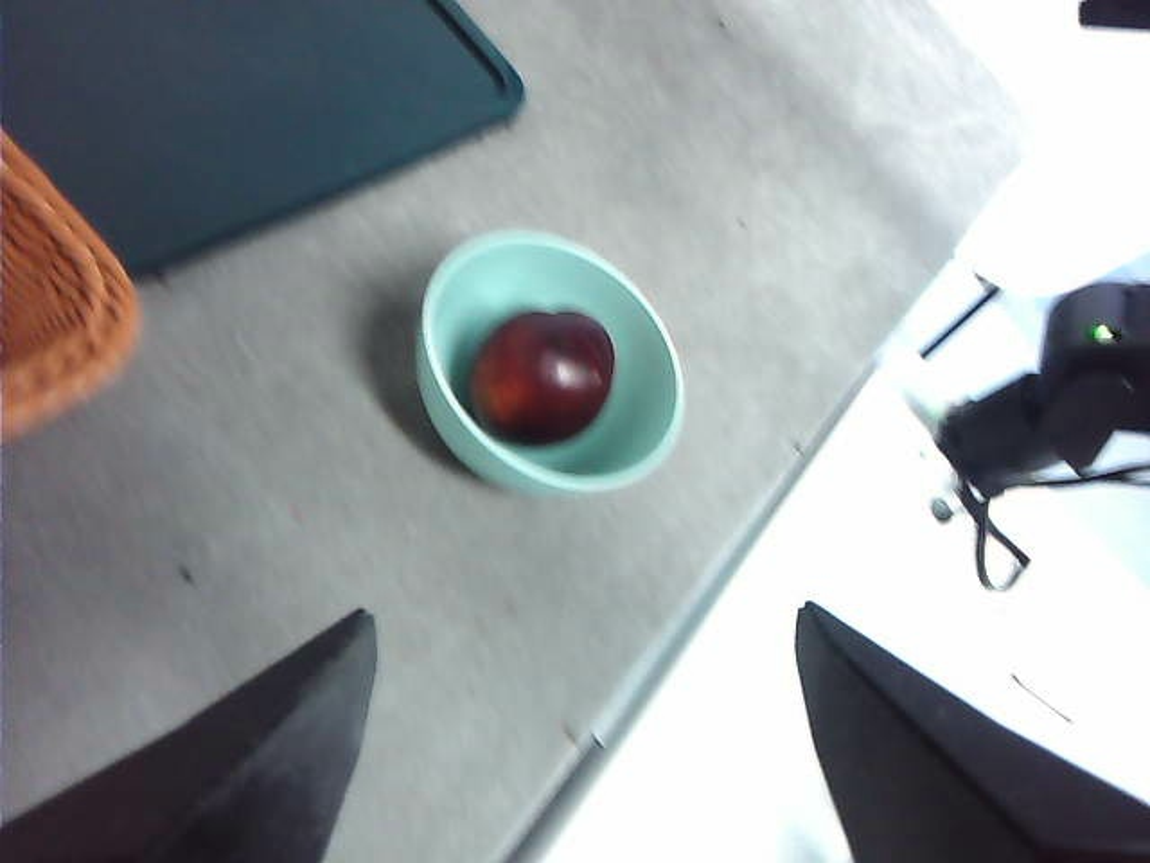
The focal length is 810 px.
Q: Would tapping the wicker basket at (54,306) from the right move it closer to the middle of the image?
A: no
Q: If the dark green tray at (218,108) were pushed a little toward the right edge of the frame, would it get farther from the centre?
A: no
